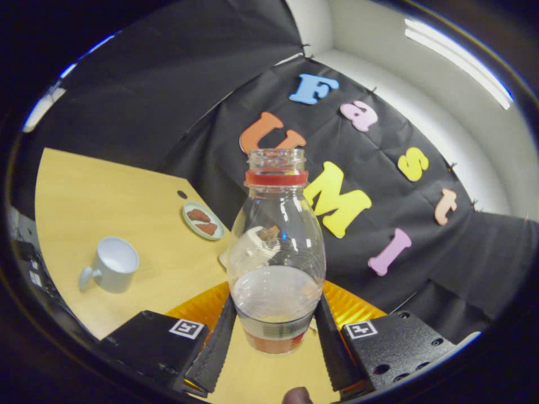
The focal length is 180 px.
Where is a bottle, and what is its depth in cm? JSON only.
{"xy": [276, 251], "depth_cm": 8.8}
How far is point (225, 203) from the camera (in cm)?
90.2
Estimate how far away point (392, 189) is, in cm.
85.7
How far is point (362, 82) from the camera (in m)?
0.947
